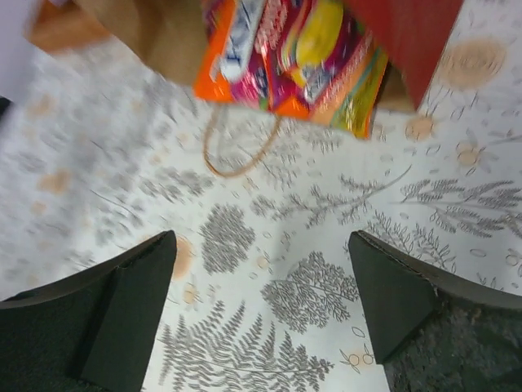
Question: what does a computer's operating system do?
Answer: it manages the hardware and lets other programs run on the computer.

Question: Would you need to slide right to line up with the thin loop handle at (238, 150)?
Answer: no

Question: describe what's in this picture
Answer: two dark gripper fingers reach over a white surface with a leafy floral print, with a brown paper-like bag or box holding something brightly coloured at the top and a thin tan loop hanging off it.

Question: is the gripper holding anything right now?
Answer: no, its two dark fingers are open with nothing between them.

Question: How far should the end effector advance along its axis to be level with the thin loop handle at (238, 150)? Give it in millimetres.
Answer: Estimated 149 millimetres.

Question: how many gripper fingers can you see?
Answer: there are two gripper fingers, one on each side at the bottom.

